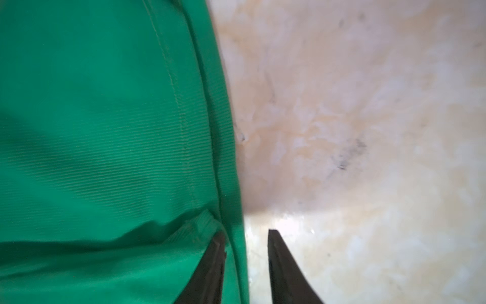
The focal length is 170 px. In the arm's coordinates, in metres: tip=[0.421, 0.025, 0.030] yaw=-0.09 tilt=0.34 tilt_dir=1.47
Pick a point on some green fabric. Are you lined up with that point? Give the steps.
Green fabric: pixel (120, 190)
Where the gripper would land: (243, 231)
Error right in the image: about -0.068 m
Error up in the image: about 0.029 m
Image right, in the arm's axes = (cos(yaw), sin(yaw)) = (cos(-0.09), sin(-0.09)) = (0.996, -0.090)
Image up, in the arm's axes = (-sin(yaw), cos(yaw)) = (0.090, 0.996)
Move = error right * image right + error up * image up = -0.068 * (0.996, -0.090) + 0.029 * (0.090, 0.996) = (-0.065, 0.035) m
Goal = tip + move = (0.421, 0.025) + (-0.065, 0.035) = (0.356, 0.060) m
Length of the move = sqrt((-0.065)^2 + 0.035^2) = 0.074 m
Lined up (within 0.02 m)? 0.074 >= 0.02, so no
